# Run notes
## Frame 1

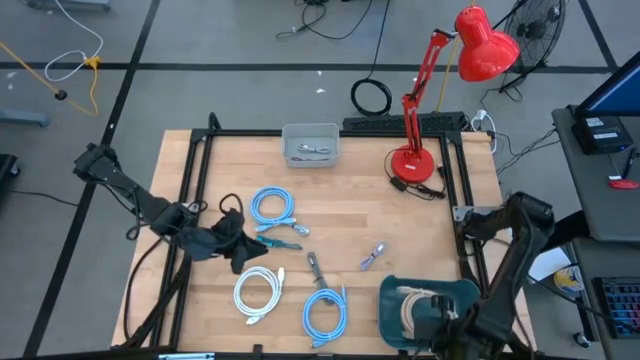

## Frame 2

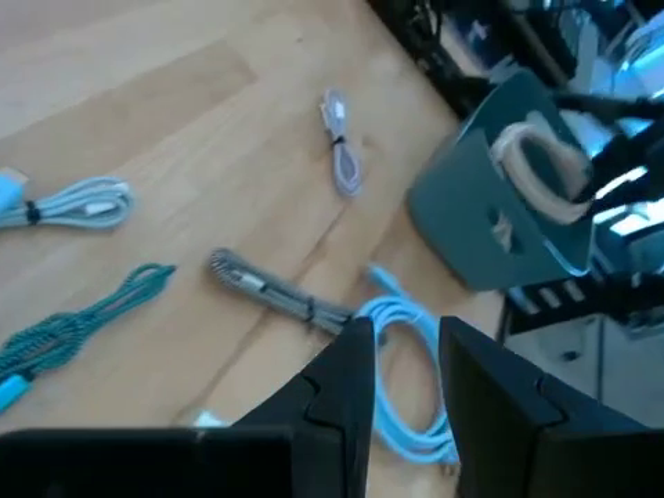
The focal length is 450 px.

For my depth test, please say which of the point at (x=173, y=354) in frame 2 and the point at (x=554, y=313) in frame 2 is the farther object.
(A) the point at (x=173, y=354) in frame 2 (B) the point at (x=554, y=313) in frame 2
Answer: B
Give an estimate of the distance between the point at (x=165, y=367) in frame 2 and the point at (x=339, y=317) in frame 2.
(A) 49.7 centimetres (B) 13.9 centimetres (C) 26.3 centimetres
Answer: B
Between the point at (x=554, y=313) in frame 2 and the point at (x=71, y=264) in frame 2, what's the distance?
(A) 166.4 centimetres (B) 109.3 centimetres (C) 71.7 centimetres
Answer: C
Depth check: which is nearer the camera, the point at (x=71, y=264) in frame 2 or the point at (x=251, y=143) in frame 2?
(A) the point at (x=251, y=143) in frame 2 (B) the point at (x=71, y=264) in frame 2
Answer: B
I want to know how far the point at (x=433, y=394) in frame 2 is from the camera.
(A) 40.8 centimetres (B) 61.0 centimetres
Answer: A
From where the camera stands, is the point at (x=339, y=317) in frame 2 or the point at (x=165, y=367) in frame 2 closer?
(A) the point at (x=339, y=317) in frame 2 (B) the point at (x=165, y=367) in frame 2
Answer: B
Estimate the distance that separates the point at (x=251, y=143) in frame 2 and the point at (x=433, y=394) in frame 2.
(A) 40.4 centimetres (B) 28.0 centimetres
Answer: B
